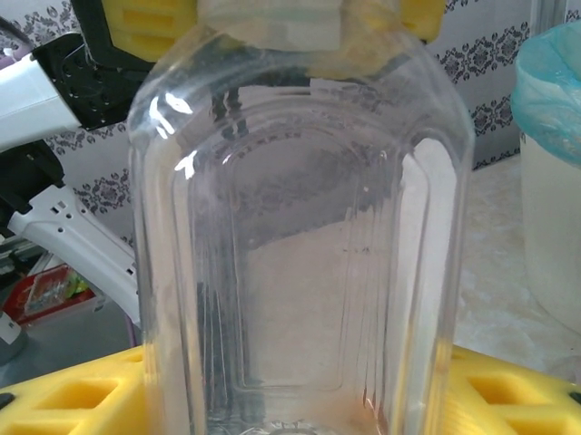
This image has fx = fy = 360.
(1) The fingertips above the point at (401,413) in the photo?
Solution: yes
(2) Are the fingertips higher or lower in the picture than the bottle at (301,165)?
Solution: lower
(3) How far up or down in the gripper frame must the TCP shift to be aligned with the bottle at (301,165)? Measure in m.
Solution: 0.057 m up
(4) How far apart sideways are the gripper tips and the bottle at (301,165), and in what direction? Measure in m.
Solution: 0.001 m right
